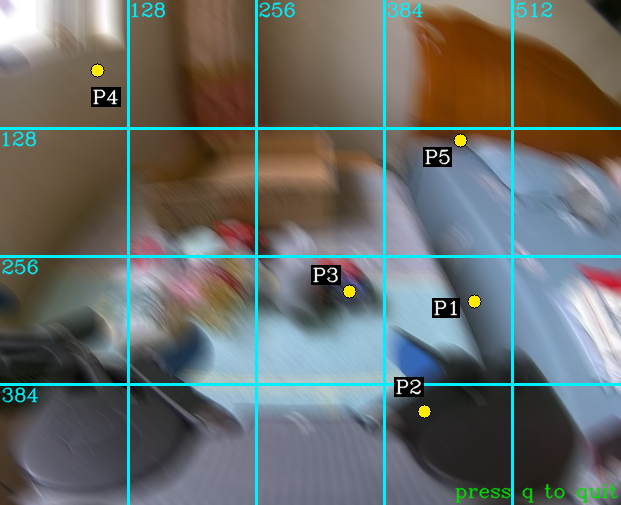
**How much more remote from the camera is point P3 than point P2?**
22.5 cm

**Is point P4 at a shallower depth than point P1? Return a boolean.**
true

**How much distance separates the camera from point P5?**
102.6 cm

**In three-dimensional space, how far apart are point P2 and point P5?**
130.4 cm

